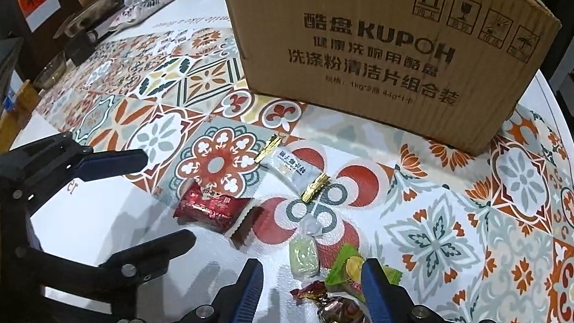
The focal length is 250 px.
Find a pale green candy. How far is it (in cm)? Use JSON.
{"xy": [304, 262], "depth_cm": 15.4}
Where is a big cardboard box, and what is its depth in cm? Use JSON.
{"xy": [414, 39], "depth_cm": 12.4}
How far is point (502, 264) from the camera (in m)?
0.149
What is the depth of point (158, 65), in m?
0.291
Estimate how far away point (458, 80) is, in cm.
13.6
